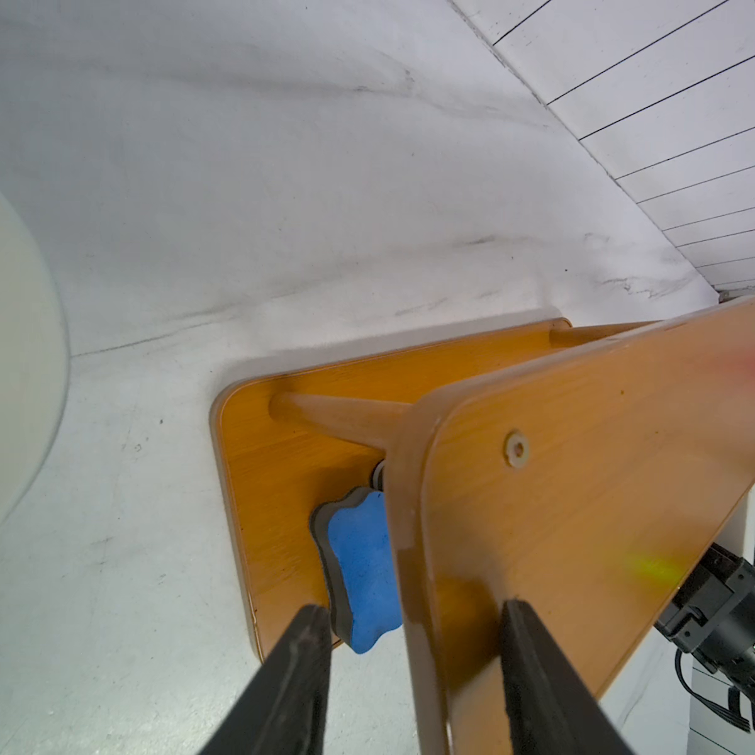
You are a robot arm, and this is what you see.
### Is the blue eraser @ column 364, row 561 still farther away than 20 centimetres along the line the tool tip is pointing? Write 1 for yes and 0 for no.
0

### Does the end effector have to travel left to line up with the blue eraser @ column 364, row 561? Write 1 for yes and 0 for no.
1

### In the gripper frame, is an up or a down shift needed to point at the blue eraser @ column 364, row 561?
down

